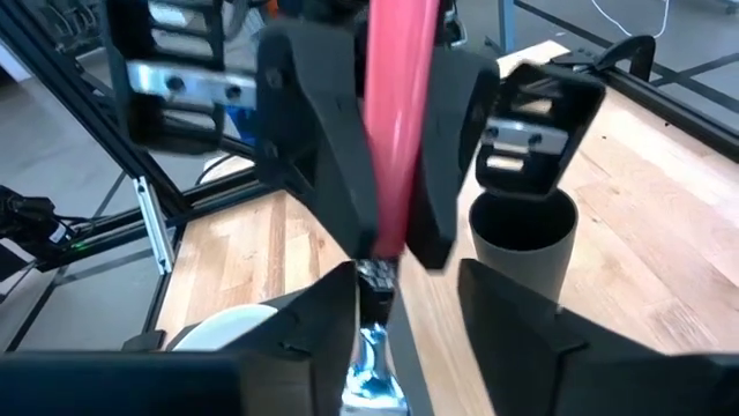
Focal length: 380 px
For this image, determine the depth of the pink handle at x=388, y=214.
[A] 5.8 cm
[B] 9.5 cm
B
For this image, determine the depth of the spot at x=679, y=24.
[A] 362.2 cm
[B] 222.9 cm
B
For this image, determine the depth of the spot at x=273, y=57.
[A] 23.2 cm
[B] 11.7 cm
B
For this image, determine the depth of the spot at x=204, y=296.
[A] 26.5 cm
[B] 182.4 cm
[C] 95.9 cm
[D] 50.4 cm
D
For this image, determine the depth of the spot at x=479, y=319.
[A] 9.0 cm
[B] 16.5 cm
A
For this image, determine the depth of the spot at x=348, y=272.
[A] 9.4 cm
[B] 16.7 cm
A
